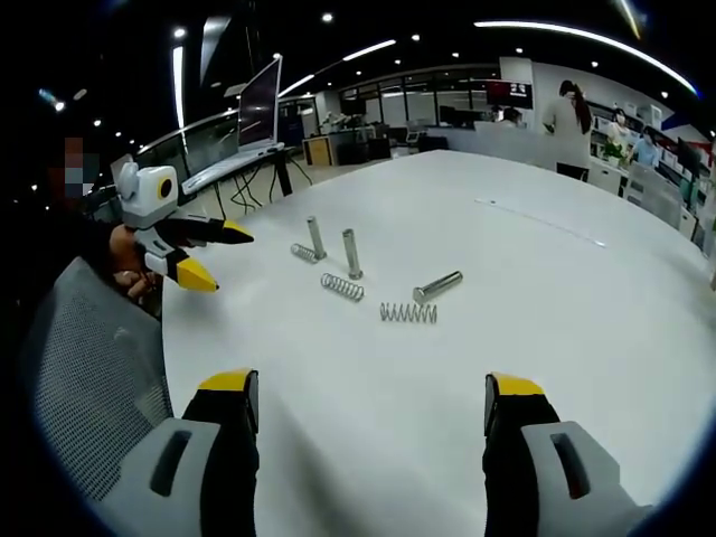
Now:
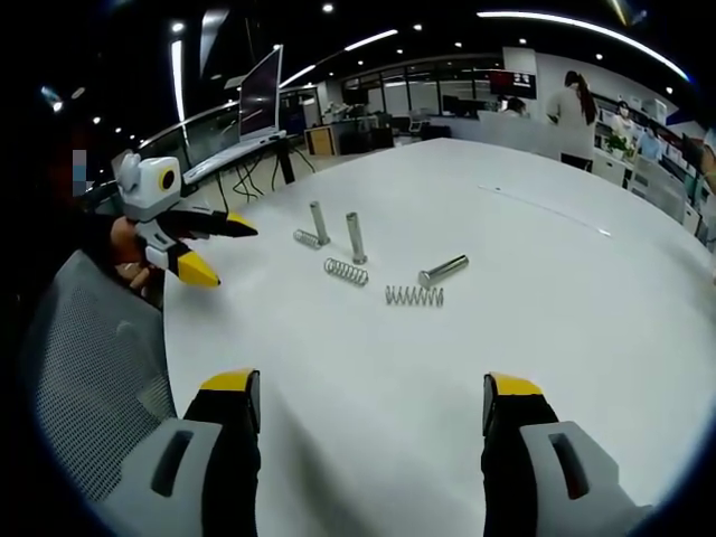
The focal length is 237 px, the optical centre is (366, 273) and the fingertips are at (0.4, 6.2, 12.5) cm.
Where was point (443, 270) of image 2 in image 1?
[437, 286]
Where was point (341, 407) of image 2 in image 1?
[338, 417]
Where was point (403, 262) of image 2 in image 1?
[399, 276]
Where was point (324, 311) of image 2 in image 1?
[321, 325]
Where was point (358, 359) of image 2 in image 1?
[353, 373]
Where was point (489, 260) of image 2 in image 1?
[484, 273]
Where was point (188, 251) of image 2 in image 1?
[187, 257]
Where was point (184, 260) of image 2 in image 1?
[182, 265]
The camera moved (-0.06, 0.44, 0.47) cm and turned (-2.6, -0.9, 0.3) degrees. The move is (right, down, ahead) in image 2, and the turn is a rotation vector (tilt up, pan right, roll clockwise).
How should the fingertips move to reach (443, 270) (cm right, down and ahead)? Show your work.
In image 1: (437, 286)
Lens distortion: small
With the camera's turn undone = (437, 286) rotated by (2.6, 0.9, -0.3) degrees = (441, 275)
Parallax in y = 275 - 270 = 5 px, too small to triangulate
Depth by eye ≈ 22.6 cm
Right of the camera ≈ 7.6 cm
Down from the camera ≈ -0.3 cm
From the fingertips = (right, down, depth) - fingertips = (7.6, -0.3, 22.6) - (0.4, 6.2, 12.5) = (7.2, -6.5, 10.1) cm
Between the fingers? no
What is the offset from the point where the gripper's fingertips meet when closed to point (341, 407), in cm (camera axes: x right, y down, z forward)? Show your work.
In image 1: (338, 417)
Lens distortion: too large to triangulate
Depth by eye ≈ 14.3 cm
Right of the camera ≈ -1.7 cm
Down from the camera ≈ 9.2 cm
From the fingertips = (right, down, depth) - fingertips = (-1.7, 9.2, 14.3) - (0.4, 6.2, 12.5) = (-2.1, 3.0, 1.8) cm
Between the fingers? no
